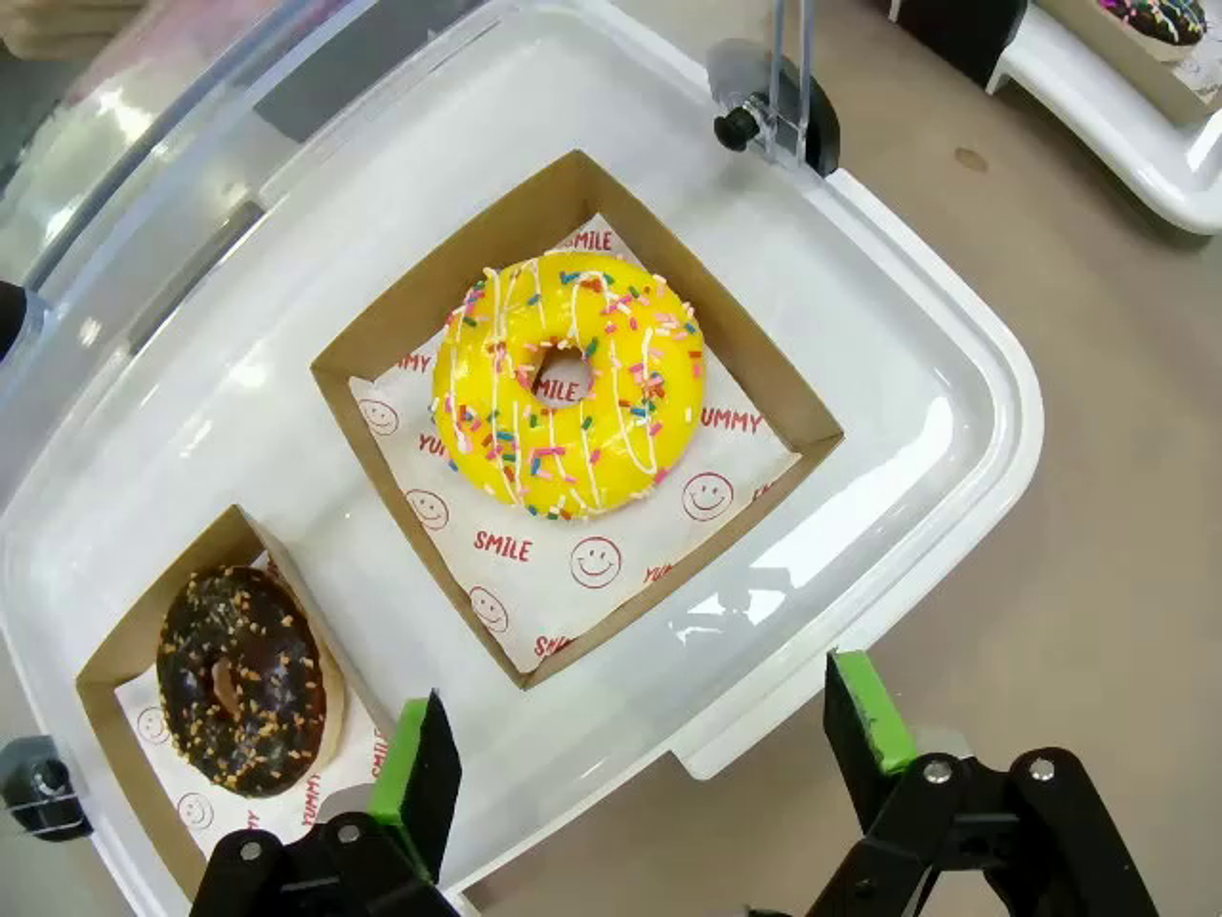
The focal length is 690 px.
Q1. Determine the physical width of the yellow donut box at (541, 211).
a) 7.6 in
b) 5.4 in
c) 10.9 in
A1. b) 5.4 in

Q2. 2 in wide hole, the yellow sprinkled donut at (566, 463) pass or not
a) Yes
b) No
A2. b) No

